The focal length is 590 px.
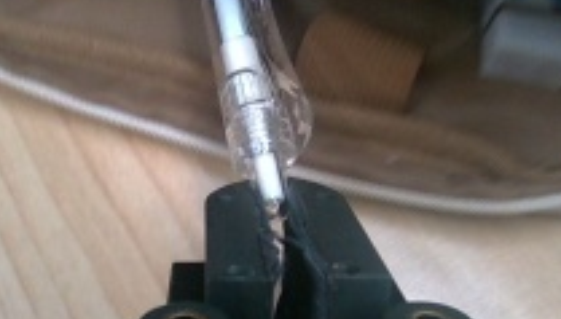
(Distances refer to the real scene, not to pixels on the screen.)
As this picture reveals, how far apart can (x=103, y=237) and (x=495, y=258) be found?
8.5 centimetres

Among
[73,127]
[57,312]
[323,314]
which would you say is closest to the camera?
[323,314]

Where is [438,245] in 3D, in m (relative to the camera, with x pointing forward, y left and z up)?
(0.128, -0.033, -0.019)

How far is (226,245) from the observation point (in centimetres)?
7.9

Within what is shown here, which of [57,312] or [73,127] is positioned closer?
[57,312]

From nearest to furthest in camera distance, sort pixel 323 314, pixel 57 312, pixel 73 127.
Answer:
pixel 323 314 → pixel 57 312 → pixel 73 127

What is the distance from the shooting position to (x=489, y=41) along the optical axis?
0.135 metres

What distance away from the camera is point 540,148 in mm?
130

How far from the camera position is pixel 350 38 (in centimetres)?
13.4

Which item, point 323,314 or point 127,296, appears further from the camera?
point 127,296

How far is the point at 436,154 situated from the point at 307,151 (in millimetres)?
27

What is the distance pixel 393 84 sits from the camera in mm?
131

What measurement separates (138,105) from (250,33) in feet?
0.158

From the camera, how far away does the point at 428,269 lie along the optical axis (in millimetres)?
125

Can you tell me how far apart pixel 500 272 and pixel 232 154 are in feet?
0.209

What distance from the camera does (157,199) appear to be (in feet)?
0.437

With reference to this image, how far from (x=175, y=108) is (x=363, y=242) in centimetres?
7.3

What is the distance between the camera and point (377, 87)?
0.132 metres

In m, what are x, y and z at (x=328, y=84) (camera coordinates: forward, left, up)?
(0.134, -0.010, 0.017)

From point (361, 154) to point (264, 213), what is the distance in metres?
0.045

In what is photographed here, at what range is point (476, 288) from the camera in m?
0.123

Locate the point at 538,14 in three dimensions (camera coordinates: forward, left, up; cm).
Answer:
(13.4, -5.5, 3.1)
